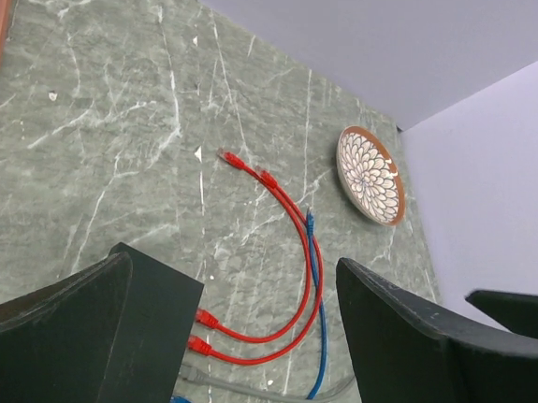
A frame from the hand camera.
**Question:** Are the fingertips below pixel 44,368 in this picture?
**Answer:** no

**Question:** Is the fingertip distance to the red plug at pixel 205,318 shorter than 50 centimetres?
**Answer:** yes

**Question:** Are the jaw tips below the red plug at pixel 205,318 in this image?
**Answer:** no

